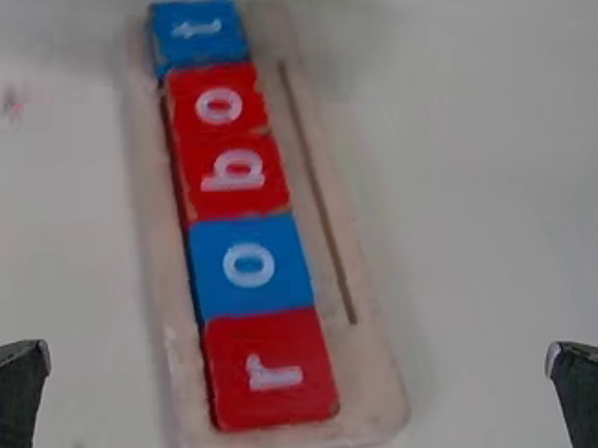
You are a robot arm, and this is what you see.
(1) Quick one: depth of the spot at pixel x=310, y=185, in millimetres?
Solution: 230 millimetres
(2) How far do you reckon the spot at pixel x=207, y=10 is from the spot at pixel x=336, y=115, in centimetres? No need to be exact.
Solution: 6 centimetres
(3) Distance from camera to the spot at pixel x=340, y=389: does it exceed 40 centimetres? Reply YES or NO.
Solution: NO
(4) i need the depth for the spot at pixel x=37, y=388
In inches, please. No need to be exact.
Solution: 4 inches
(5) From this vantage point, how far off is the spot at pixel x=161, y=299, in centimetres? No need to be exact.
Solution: 19 centimetres
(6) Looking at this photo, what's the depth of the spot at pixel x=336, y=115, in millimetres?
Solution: 249 millimetres
